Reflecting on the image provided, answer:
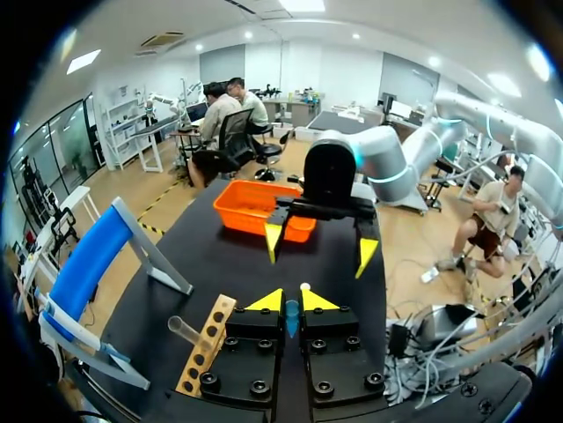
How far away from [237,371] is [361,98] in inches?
209.13

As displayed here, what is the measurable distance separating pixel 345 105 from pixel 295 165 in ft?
9.785

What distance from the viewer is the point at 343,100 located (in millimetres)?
4001

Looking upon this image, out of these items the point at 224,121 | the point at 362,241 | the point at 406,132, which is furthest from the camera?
the point at 406,132

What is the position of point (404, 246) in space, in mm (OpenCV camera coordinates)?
(1084, 245, 1548)

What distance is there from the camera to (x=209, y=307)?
37.1 centimetres

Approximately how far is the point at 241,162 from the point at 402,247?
1.692 metres

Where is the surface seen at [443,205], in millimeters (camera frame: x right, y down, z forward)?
(2340, -228, 2155)

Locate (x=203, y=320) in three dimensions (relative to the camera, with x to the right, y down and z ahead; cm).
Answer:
(-19.7, 22.5, 34.7)

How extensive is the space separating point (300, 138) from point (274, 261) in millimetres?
3649

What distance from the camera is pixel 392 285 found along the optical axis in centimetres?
124.1

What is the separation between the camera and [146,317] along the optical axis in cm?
31.6

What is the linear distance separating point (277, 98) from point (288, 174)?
264.6 cm

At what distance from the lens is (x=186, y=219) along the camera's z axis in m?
0.580

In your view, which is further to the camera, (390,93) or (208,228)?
(390,93)

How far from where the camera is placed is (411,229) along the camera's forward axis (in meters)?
1.723

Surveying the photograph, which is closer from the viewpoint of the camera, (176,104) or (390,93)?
(176,104)

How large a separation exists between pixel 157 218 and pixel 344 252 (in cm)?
198.3

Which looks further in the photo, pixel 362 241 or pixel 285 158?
pixel 285 158

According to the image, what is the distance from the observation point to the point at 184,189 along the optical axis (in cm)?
208.4

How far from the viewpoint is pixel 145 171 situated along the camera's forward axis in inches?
99.05

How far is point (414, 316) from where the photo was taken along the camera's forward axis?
895mm

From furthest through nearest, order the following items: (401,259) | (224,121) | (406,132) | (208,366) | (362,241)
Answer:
(406,132) → (401,259) → (224,121) → (208,366) → (362,241)
